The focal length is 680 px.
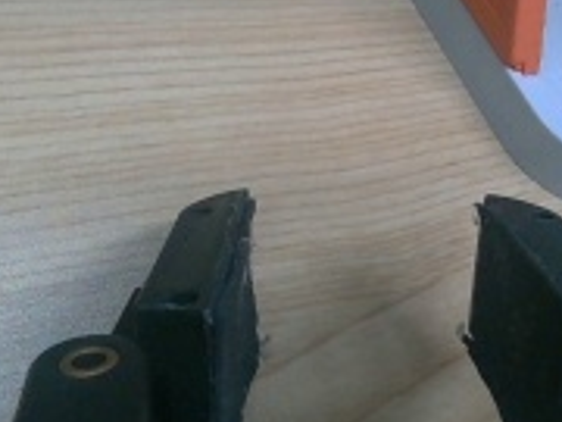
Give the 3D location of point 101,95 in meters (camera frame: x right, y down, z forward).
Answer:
(-0.033, -0.021, 0.128)

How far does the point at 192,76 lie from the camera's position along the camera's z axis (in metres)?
0.14

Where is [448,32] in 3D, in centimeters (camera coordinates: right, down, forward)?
(3.7, -4.0, 15.2)

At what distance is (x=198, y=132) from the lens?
0.419 feet

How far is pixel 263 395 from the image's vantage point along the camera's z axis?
104 millimetres

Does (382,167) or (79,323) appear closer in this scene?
(79,323)

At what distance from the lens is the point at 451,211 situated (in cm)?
13.0

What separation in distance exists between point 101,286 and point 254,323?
27 millimetres

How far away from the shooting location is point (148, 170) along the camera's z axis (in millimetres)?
121

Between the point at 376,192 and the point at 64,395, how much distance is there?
78 millimetres

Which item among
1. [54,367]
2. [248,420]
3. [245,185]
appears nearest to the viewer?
[54,367]

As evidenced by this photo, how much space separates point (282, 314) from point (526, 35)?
74mm

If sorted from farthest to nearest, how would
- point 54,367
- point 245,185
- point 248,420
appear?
point 245,185 > point 248,420 > point 54,367

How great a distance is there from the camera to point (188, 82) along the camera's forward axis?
13.4 centimetres

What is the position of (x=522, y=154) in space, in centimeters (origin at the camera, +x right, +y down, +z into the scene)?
(4.9, -1.1, 13.7)

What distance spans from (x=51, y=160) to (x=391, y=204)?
0.06 m

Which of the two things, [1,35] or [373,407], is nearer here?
[373,407]

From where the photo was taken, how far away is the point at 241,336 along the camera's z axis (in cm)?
8.4

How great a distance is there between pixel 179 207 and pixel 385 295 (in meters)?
0.04

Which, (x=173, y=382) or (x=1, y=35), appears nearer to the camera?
(x=173, y=382)

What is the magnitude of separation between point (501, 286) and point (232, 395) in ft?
0.12

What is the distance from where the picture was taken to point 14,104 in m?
0.12

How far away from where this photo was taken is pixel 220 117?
0.13 meters
